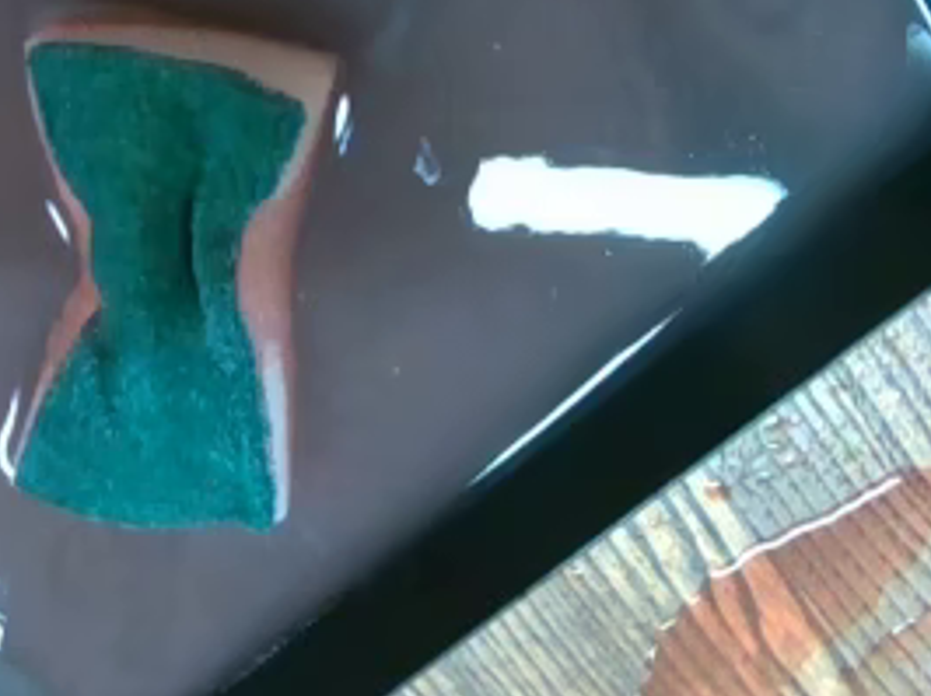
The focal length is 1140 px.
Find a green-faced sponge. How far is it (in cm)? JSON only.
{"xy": [176, 110], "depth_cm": 19.8}
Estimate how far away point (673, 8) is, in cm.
22.2
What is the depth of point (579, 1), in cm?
22.0
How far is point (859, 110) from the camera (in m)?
0.23
